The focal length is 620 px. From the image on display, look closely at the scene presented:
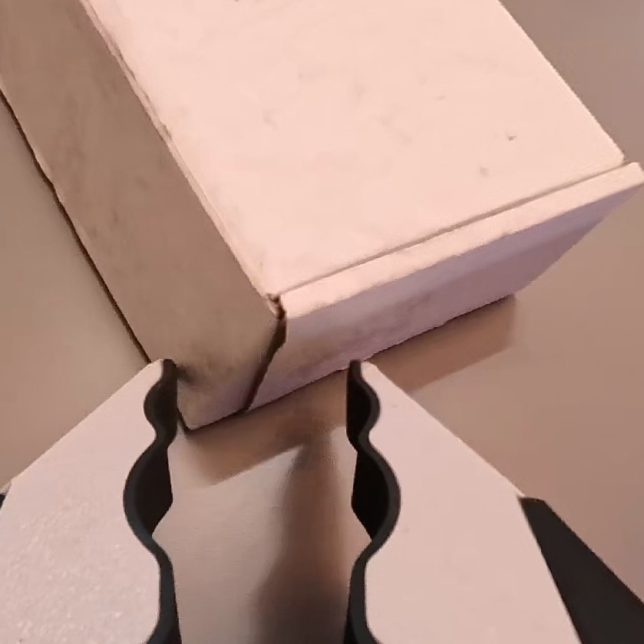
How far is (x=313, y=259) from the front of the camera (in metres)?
0.126

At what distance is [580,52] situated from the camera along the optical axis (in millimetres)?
286

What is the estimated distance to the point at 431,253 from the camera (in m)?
0.135

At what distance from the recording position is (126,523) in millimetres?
80

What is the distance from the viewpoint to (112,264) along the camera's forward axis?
0.533ft

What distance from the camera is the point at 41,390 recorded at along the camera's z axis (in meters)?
0.150
